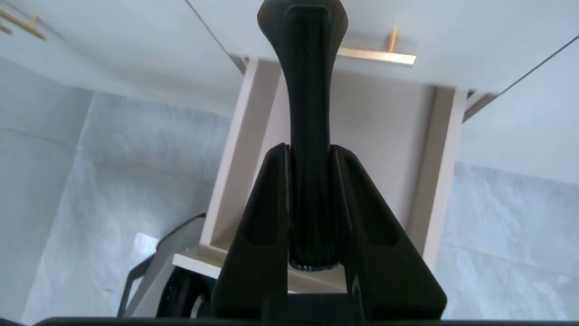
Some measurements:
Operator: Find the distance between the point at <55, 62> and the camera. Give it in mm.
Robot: about 770 millimeters
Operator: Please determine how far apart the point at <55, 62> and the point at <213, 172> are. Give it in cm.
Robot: about 54.4 centimeters
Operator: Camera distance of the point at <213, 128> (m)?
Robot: about 1.108 meters
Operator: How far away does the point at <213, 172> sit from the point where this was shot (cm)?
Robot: about 107.0 centimeters
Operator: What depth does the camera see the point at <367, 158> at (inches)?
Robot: about 23.5 inches
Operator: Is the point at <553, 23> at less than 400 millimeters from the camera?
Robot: yes
